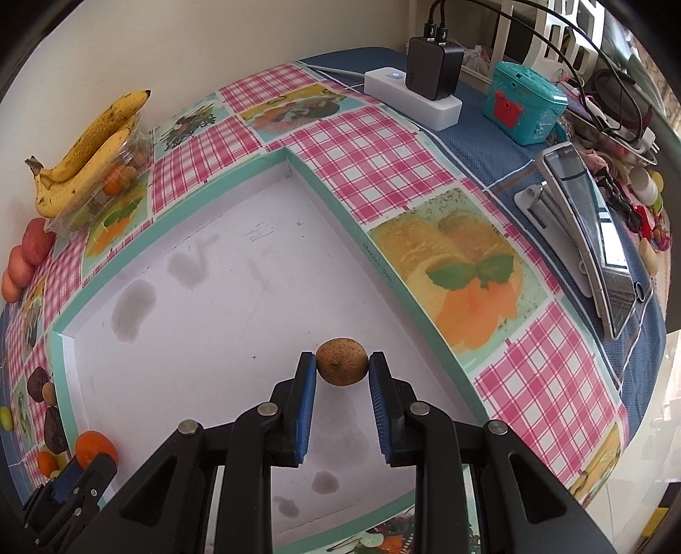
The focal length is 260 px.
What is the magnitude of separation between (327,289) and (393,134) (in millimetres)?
161

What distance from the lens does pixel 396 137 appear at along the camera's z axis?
20.2 cm

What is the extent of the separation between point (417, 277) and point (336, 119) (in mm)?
175

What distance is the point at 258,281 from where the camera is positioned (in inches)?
6.47

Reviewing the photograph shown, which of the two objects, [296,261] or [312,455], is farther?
[296,261]

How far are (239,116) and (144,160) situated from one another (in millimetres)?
133

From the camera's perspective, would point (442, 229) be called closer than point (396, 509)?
No

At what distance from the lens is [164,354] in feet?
0.494

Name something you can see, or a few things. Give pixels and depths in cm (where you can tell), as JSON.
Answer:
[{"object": "checked tablecloth", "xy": [375, 149], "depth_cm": 20.0}, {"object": "small brown fruit", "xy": [341, 362], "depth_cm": 12.3}, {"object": "bananas", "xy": [85, 144]}, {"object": "power strip", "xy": [413, 99], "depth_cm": 20.6}]

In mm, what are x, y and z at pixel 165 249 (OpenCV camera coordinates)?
(-142, -35, 177)

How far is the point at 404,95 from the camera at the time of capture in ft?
0.686

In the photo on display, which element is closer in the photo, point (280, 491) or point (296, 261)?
point (280, 491)

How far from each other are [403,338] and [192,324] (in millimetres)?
137

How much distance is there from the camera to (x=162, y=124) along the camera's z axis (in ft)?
0.916

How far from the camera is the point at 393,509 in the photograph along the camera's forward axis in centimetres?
9.3

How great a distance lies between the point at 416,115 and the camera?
0.712ft

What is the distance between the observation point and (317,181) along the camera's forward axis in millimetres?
156

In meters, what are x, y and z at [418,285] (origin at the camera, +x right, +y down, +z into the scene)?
(0.050, -0.005, 0.159)
